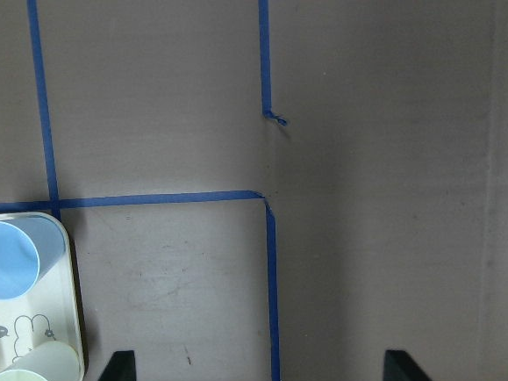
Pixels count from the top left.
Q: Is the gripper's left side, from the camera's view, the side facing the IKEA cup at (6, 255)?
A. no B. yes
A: B
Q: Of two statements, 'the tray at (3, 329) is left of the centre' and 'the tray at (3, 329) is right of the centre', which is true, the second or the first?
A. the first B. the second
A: A
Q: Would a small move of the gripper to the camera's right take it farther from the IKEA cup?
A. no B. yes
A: B
